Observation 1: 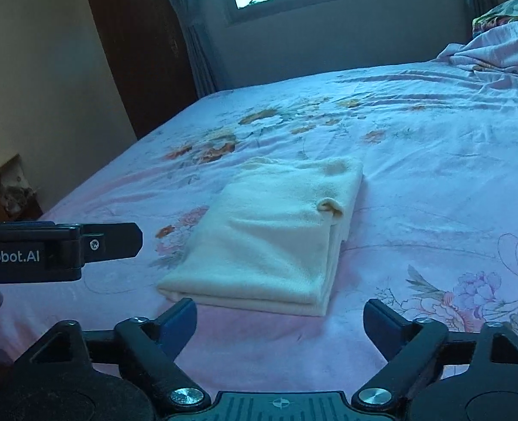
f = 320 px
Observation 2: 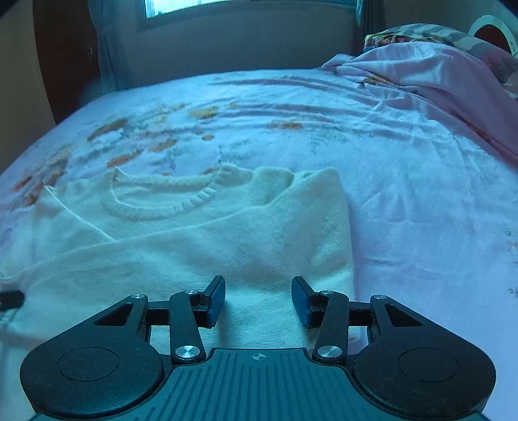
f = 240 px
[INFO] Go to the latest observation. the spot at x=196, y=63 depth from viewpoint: 142 centimetres
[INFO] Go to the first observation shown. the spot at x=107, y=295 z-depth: 38 centimetres
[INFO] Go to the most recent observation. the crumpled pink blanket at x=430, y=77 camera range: 39 centimetres
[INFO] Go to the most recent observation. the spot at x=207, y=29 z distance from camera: 126 centimetres
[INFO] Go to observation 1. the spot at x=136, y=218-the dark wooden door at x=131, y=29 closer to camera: The spot at x=136, y=218
